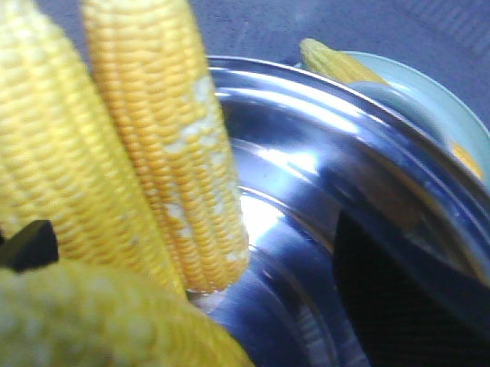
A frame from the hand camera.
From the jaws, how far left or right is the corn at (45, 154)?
4.5 centimeters to the left

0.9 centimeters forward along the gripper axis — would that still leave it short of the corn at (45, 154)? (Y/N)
Y

